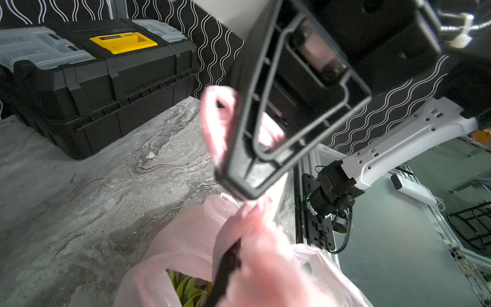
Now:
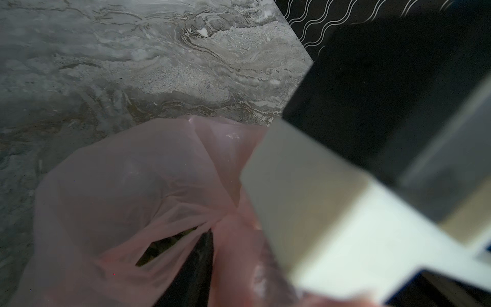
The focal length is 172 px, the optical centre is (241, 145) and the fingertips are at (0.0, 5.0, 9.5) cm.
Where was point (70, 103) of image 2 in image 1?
[72, 275]
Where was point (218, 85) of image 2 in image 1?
[176, 185]
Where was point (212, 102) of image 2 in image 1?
[177, 202]
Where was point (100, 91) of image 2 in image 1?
[90, 252]
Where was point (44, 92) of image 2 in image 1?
[49, 280]
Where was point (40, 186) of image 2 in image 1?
out of view
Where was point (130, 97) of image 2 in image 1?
[114, 240]
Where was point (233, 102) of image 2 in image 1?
[193, 190]
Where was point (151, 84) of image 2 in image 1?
[126, 220]
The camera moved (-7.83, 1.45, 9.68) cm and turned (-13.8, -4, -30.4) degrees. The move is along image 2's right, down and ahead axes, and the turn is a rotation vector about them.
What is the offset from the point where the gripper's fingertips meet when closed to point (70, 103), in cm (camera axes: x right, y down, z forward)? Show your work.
Same point in image 1: (72, 275)
Lens distortion: small, but non-square pixels can throw off triangulation
Depth by eye ≈ 19.6 cm
Right of the camera ≈ -19.5 cm
Down from the camera ≈ -4.5 cm
From the fingertips = (right, down, depth) − fingertips = (-19.5, -4.5, 19.6) − (0.0, 5.0, 9.5) = (-19.5, -9.5, 10.1) cm
Between the fingers? no
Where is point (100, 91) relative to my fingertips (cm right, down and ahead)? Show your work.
Same point in image 1: (90, 252)
Lens distortion: small, but non-square pixels can throw off triangulation
Depth by eye ≈ 21.4 cm
Right of the camera ≈ -17.6 cm
Down from the camera ≈ -6.2 cm
From the fingertips = (right, down, depth) − fingertips = (-17.6, -6.2, 21.4) − (0.0, 5.0, 9.5) = (-17.6, -11.2, 11.9) cm
Between the fingers? no
